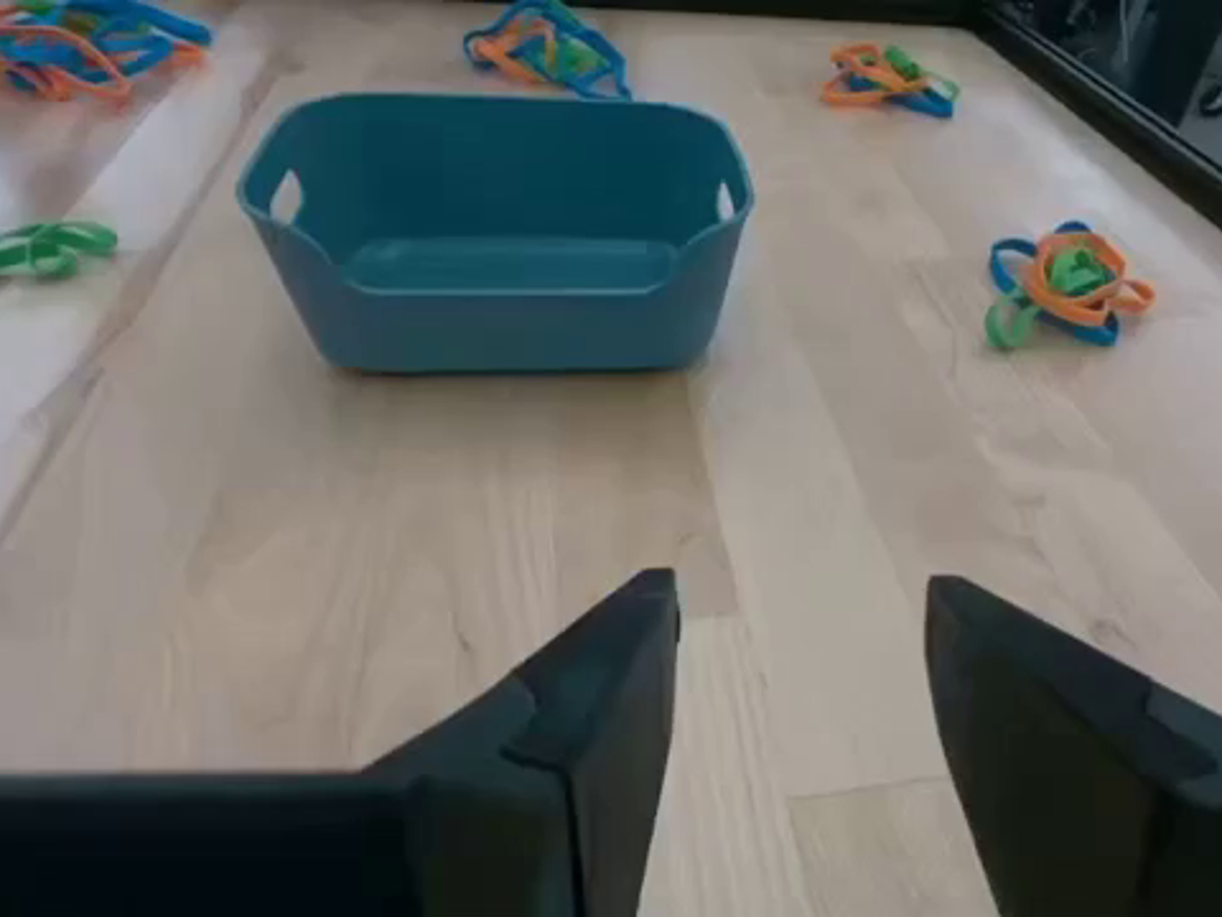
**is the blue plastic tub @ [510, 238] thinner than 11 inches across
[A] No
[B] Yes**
[B] Yes

